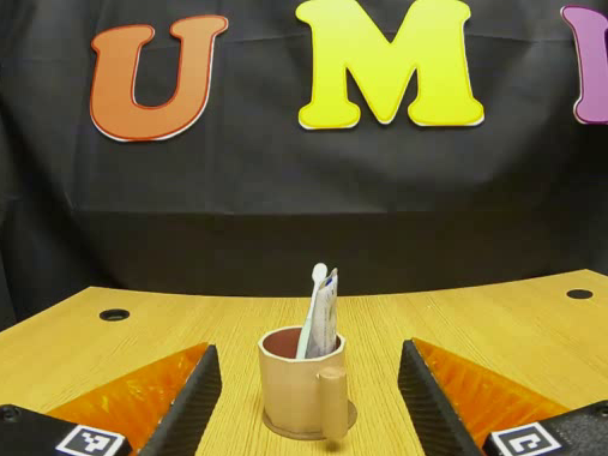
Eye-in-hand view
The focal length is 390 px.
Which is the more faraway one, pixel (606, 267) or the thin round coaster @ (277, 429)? Pixel (606, 267).
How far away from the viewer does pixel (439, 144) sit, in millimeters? About 628 millimeters.
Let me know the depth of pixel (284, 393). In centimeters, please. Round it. About 28 centimeters.
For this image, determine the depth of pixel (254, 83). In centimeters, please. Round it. About 62 centimeters.
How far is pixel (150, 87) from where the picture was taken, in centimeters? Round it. About 61 centimeters.
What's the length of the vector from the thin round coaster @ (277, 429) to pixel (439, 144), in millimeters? About 560 millimeters.
